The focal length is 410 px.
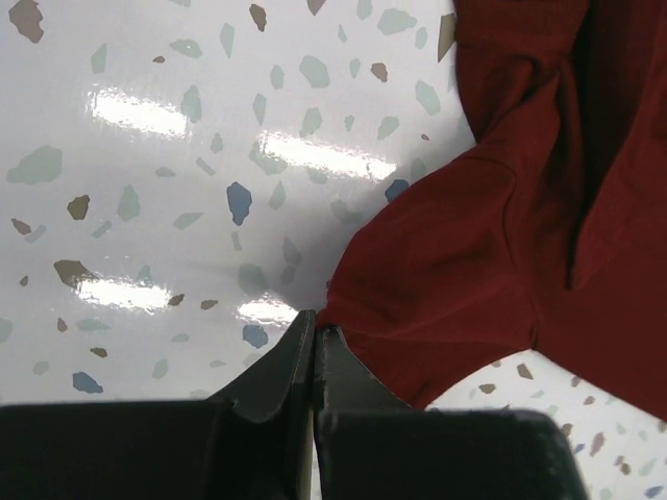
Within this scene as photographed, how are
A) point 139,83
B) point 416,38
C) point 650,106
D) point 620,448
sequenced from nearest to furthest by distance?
point 139,83 → point 416,38 → point 650,106 → point 620,448

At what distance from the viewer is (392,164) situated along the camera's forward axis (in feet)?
0.754

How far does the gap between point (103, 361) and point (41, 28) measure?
155 millimetres

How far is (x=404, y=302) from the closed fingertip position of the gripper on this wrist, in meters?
0.072

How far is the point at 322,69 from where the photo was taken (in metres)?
0.210

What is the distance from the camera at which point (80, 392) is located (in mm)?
203

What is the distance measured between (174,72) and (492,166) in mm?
169

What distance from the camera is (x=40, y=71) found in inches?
6.93

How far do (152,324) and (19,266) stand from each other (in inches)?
2.54

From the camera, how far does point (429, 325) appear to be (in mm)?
233

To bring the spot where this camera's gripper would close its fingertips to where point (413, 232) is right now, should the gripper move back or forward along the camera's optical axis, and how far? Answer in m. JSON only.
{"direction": "forward", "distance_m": 0.059}

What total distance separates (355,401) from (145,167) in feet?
0.555

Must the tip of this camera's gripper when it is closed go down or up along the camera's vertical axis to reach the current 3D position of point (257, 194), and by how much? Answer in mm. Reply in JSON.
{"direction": "up", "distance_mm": 55}

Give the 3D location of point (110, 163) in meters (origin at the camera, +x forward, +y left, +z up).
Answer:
(0.190, 0.108, 0.043)

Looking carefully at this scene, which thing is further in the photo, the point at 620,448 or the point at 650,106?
the point at 620,448

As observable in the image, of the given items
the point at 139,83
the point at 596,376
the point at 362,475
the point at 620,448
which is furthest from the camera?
the point at 620,448

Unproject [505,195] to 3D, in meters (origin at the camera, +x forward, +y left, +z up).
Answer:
(0.224, -0.092, 0.032)

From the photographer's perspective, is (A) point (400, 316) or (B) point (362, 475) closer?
(B) point (362, 475)

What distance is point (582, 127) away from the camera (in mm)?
241

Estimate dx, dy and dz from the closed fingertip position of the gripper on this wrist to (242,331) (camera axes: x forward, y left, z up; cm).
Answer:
(7.3, 4.5, -1.8)

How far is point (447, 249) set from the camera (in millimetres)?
219

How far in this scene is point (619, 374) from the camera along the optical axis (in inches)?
11.80

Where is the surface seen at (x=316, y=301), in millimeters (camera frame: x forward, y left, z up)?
(231, 14, -27)

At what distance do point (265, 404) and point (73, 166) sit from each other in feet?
0.567

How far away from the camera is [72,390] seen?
0.663 feet

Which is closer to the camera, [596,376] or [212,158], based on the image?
[212,158]

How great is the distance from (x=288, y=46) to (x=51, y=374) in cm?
20.1
